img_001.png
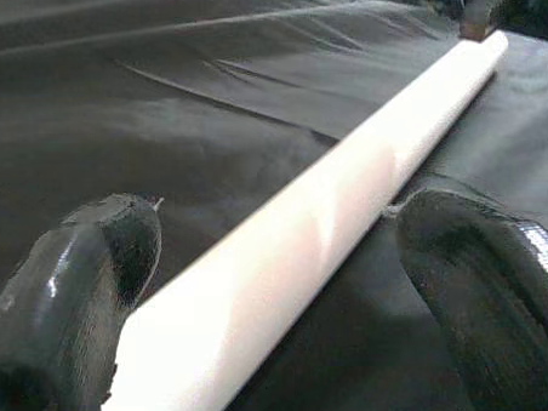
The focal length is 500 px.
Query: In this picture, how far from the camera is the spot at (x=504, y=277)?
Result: ~7.1 cm.
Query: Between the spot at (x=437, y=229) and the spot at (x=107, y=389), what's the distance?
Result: ~6.2 cm.
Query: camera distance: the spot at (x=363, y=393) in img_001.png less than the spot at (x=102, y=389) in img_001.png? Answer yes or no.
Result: No.
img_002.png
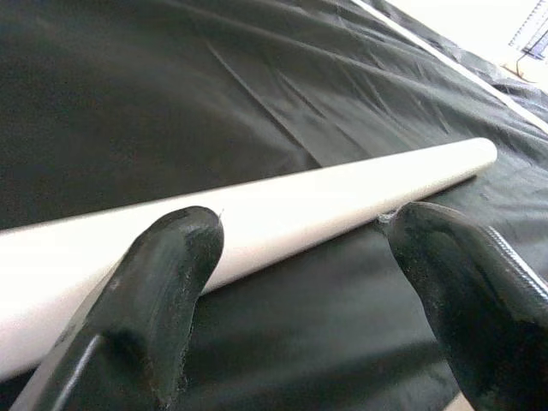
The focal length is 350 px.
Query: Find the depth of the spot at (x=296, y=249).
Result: ~16.5 cm.
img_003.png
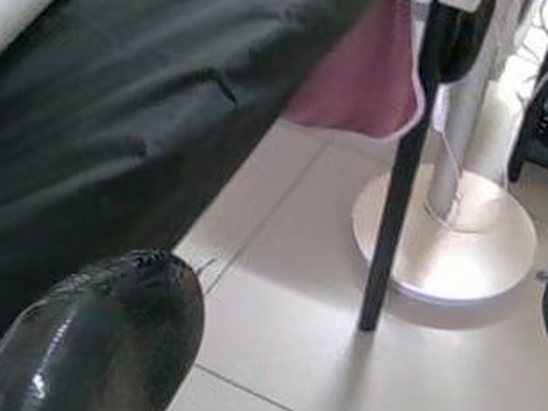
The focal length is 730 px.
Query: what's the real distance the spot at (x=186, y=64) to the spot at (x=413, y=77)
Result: ~41.3 cm.
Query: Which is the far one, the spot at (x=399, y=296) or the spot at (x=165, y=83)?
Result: The spot at (x=399, y=296).
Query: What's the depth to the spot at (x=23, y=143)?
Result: ~26.6 cm.
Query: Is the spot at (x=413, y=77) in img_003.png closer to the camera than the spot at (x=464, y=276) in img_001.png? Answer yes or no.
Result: No.
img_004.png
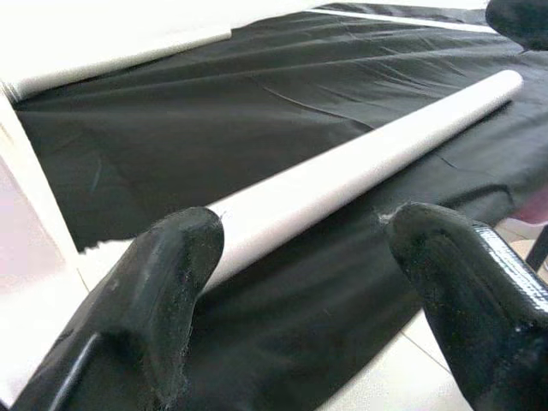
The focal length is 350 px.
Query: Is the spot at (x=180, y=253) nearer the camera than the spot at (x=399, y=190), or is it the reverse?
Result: The spot at (x=180, y=253).
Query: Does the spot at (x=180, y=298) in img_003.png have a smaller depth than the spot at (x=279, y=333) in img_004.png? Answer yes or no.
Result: Yes.
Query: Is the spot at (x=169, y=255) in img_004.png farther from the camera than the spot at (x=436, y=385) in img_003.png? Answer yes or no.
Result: No.
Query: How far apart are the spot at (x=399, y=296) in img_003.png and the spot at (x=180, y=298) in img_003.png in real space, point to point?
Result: ~97.0 cm.
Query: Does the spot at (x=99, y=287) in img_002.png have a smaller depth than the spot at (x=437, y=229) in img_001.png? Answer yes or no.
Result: Yes.
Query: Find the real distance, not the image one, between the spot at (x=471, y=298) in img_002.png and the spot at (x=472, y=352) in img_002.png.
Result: ~1.1 cm.
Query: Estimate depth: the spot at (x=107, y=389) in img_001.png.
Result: ~7.7 cm.
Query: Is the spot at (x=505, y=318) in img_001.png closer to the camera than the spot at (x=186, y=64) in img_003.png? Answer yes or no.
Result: Yes.
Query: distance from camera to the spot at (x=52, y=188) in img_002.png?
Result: ~15.2 cm.
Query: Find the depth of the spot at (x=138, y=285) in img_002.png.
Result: ~6.2 cm.
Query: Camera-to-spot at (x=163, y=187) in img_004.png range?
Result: ~29.6 cm.
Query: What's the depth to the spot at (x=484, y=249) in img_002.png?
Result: ~6.6 cm.
